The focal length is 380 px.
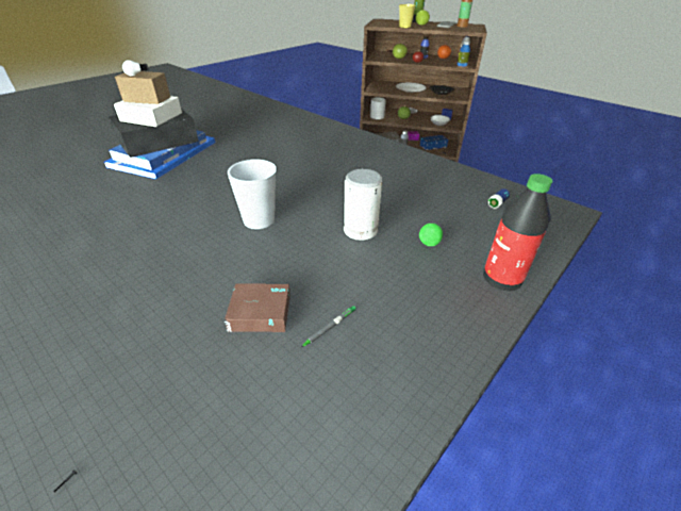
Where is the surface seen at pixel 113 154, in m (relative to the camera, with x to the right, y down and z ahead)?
(-0.569, -0.252, 0.949)

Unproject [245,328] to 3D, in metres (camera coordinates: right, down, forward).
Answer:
(-0.140, 0.107, 0.556)

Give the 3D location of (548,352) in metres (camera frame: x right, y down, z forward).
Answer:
(0.827, 0.387, 1.507)

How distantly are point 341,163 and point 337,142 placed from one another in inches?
5.36

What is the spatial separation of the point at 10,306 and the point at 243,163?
1.453 ft

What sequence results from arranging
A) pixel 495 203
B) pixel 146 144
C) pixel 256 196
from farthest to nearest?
pixel 146 144
pixel 495 203
pixel 256 196

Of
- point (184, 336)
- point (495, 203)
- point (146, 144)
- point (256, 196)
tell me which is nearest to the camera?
point (184, 336)

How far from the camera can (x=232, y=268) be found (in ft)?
2.192

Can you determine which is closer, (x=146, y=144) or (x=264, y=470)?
(x=264, y=470)

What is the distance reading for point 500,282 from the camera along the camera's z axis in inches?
24.72

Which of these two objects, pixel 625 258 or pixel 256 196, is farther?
pixel 625 258

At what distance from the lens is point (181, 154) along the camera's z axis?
3.233 feet

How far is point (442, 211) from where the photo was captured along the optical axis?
2.688 ft

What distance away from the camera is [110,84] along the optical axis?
1494 mm

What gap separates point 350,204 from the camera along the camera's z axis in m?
0.691

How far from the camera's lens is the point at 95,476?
40.8 cm

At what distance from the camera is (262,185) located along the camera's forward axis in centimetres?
69.4

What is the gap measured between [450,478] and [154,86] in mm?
1340

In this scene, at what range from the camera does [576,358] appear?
148.9 cm

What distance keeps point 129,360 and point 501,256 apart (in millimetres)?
571

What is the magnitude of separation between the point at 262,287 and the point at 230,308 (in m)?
0.059

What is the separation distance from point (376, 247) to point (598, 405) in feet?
3.867

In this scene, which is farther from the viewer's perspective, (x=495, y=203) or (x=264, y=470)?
(x=495, y=203)
